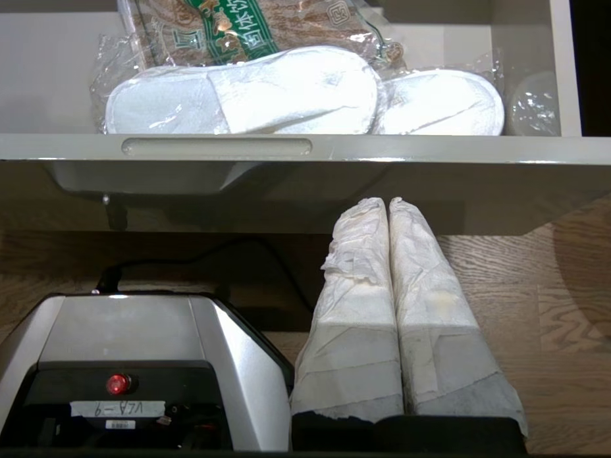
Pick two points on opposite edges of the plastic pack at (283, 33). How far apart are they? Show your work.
True span ≈ 28.7 cm
Endpoints: (128, 33), (385, 34)
Apparent span = √((385 − 128)² + (34 − 33)²) = 257 px
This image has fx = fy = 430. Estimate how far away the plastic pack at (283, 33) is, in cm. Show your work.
Depth = focal length × true span ÷ apparent span = 430 × 28.7 ÷ 257 = 48.0 cm
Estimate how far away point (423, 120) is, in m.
0.446
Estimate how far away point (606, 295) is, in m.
0.806
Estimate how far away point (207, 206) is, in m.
0.371
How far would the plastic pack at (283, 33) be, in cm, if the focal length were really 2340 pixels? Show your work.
Depth = focal length × true span ÷ apparent span = 2340 × 28.7 ÷ 257 = 261.3 cm
